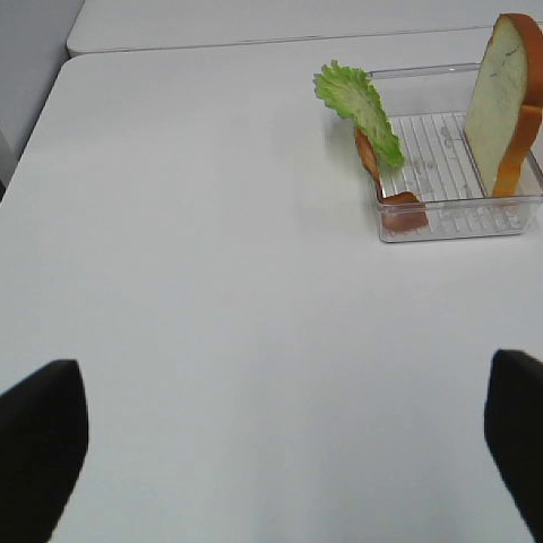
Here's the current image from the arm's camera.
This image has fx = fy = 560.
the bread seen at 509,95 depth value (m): 0.440
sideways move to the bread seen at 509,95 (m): right 0.182
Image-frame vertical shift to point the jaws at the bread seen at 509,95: up
